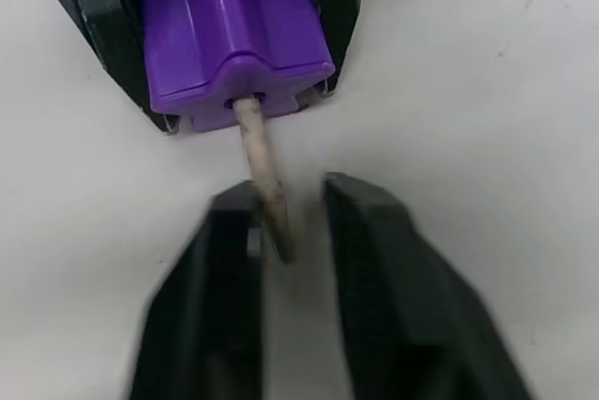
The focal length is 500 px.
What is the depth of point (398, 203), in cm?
8.2
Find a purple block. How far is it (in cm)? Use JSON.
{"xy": [228, 12], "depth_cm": 8.0}
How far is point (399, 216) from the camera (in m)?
0.078
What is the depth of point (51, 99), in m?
0.108
